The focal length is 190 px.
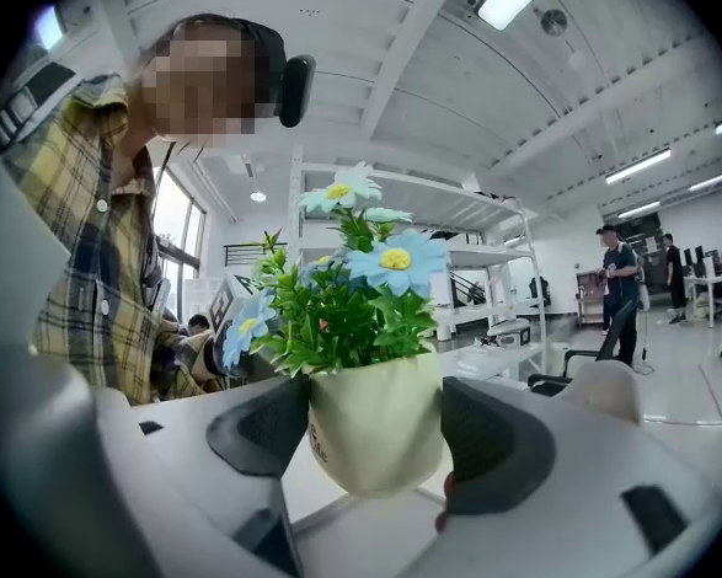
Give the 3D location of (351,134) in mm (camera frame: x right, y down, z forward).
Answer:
(-128, -1677, 1676)

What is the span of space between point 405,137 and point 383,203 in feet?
4.613

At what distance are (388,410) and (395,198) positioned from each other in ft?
4.464

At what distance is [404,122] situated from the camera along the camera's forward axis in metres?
1.639

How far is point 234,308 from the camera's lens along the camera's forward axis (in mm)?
195

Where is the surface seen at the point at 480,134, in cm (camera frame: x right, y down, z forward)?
(148.1, -197.2, 166.6)

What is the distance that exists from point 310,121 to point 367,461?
235.3 centimetres

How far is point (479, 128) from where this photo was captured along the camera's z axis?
157.8 centimetres

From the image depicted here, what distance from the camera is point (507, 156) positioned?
195.9 centimetres

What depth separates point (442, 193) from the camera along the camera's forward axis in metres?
1.141

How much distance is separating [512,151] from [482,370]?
3.006 metres

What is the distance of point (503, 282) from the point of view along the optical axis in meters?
1.796

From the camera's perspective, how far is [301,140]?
1.607 metres

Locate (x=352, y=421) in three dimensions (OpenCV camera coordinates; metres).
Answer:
(-0.005, 0.064, 0.079)

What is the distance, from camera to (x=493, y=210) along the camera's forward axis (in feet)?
4.657

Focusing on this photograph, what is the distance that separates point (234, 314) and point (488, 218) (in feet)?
7.057

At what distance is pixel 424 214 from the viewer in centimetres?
152.9

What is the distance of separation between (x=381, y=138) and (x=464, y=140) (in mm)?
1124
